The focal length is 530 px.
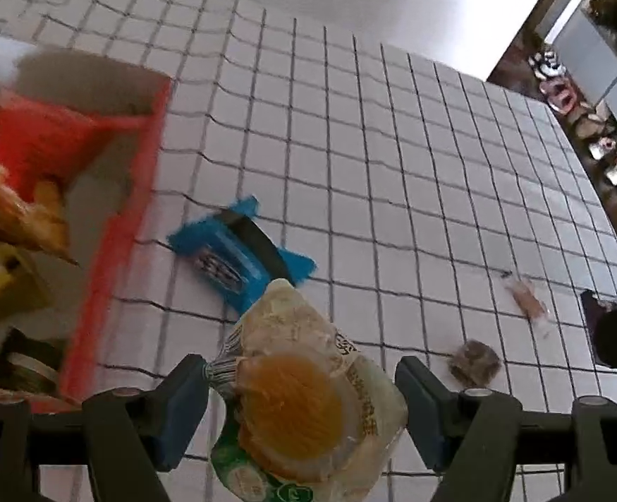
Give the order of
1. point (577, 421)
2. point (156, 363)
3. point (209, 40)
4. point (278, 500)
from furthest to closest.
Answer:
point (209, 40), point (156, 363), point (278, 500), point (577, 421)

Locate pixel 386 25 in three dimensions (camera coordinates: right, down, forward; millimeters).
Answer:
(205, -584, 1271)

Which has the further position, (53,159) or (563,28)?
(563,28)

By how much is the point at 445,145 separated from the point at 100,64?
37.1cm

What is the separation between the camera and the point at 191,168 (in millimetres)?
404

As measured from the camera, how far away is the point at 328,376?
0.13 m

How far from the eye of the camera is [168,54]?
477 millimetres

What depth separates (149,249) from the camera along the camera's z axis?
350mm

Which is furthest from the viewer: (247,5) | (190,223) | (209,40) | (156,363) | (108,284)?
(247,5)

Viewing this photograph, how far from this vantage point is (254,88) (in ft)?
1.61

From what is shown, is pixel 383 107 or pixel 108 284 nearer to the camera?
pixel 108 284

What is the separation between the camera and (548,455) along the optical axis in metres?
0.09

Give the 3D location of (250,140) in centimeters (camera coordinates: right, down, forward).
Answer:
(-5.0, -9.5, 44.7)

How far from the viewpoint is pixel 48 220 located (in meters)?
0.23

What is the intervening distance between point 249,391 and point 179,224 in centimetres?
26.0

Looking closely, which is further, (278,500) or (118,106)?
(118,106)

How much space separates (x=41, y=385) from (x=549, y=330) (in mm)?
408

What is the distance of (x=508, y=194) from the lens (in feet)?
1.75

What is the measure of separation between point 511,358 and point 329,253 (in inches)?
6.85

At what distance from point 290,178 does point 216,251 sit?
123 millimetres

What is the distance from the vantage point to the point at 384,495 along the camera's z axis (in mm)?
304

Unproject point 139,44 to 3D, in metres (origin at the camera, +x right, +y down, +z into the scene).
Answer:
(-0.167, -0.204, 0.475)

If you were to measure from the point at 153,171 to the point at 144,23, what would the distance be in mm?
236
